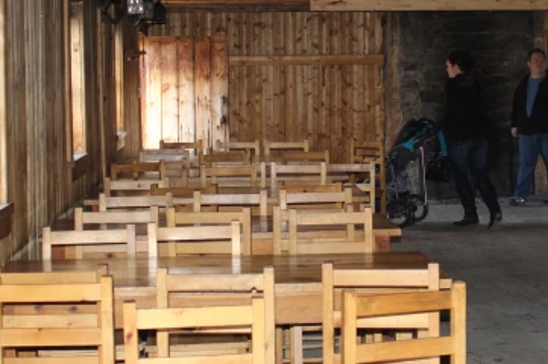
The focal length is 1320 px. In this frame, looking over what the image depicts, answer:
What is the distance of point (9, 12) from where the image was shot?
711 centimetres

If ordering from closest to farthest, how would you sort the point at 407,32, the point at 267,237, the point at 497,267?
the point at 267,237 < the point at 497,267 < the point at 407,32

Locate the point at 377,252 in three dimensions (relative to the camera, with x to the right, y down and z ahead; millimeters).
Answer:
(530, 362, 6771)

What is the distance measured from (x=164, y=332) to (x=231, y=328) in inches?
14.5

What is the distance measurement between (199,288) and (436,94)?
12110mm

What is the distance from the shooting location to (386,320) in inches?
198

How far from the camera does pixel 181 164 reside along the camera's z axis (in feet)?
35.5

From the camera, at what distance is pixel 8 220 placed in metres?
6.91

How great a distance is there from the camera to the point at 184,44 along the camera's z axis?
1735cm

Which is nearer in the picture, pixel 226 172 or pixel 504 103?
pixel 226 172

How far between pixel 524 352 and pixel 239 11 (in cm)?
982

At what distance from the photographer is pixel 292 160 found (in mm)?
12110

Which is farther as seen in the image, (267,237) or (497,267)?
(497,267)

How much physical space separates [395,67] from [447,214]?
300 centimetres

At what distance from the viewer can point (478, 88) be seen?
13.4 metres

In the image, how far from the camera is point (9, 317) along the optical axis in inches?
199

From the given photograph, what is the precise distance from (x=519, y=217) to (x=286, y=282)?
8.94 metres

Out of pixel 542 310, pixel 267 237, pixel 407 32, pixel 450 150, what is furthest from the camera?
pixel 407 32

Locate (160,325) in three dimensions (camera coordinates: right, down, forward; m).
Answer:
(-0.38, 0.48, 4.47)

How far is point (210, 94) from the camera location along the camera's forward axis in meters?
17.4

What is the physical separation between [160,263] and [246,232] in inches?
22.9

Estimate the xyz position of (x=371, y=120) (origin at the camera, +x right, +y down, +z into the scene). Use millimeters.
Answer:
(1285, -813, 17419)
